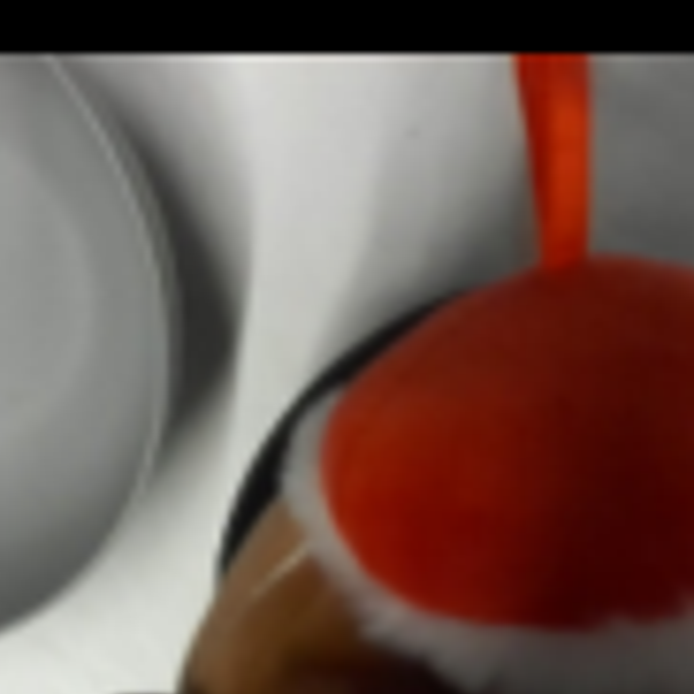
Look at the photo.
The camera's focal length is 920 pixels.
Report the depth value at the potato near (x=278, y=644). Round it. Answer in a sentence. I'd estimate 12 centimetres.
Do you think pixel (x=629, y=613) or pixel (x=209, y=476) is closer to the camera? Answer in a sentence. Pixel (x=629, y=613) is closer.
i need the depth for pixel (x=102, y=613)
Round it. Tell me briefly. Close to 29 centimetres.
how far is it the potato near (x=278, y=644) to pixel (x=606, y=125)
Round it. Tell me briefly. About 18 centimetres.
